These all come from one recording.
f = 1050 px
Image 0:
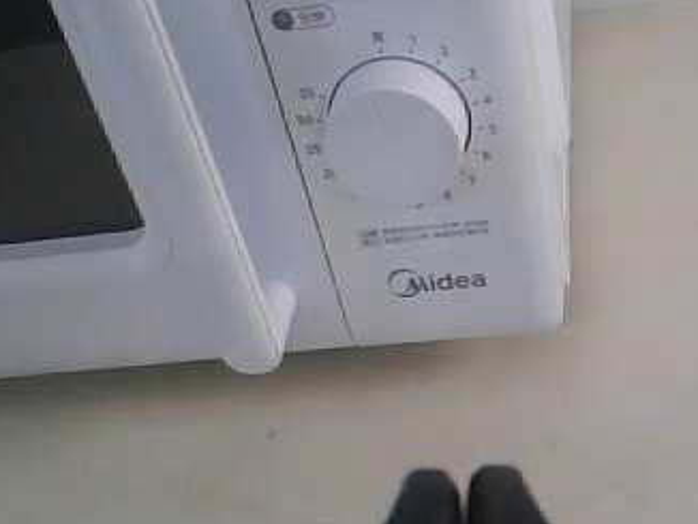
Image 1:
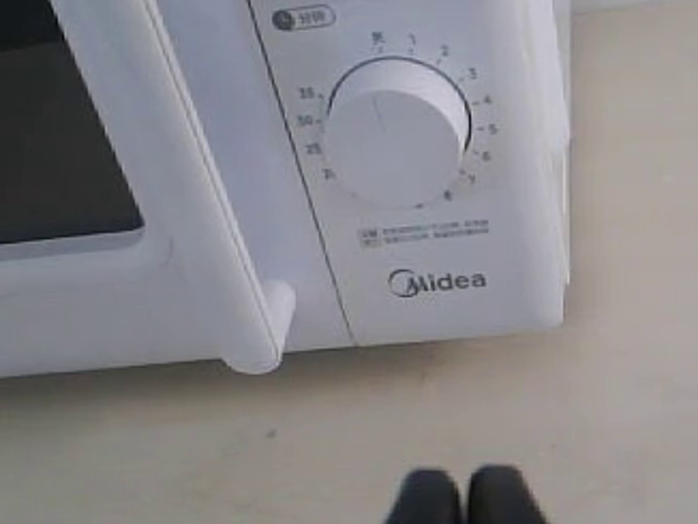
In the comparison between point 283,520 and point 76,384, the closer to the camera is point 283,520.
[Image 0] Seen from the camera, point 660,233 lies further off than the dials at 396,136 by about 11.4 cm.
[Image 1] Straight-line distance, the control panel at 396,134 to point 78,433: 19.2 cm.
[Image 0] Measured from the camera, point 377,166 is 33.7 cm away.
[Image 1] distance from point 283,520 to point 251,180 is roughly 11.6 cm
